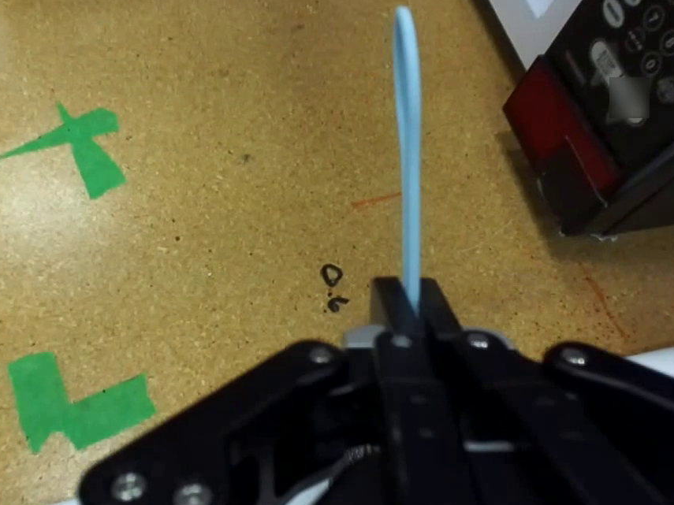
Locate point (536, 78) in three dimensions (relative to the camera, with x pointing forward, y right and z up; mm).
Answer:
(353, 119, 105)

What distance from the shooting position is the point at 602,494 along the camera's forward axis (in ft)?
0.254

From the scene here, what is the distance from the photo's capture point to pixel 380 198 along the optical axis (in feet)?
1.190

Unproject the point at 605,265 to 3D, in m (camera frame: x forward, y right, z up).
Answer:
(0.379, 0.171, -0.008)

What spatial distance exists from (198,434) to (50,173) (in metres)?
0.276

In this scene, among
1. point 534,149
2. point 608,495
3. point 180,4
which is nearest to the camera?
point 608,495

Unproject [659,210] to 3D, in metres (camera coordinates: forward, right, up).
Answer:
(0.345, 0.185, 0.024)

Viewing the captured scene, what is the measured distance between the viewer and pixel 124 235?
31.3 centimetres

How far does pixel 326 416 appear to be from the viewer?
121 mm

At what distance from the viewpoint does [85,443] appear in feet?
0.864

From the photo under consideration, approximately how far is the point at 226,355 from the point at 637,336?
0.246m

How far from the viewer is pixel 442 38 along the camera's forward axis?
0.440 meters

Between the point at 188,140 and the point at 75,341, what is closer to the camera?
the point at 75,341

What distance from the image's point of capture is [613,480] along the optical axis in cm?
8.0

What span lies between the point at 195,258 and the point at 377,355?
21.3cm

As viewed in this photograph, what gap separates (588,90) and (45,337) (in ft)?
1.026

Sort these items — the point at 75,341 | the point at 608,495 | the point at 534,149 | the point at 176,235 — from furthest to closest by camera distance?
the point at 534,149, the point at 176,235, the point at 75,341, the point at 608,495

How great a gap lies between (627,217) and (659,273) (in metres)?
0.071

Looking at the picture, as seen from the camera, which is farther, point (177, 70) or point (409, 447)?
point (177, 70)

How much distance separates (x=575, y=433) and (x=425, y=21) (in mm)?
409

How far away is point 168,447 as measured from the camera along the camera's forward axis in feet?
0.302

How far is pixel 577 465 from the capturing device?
0.085 m

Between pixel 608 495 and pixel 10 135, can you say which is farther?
pixel 10 135
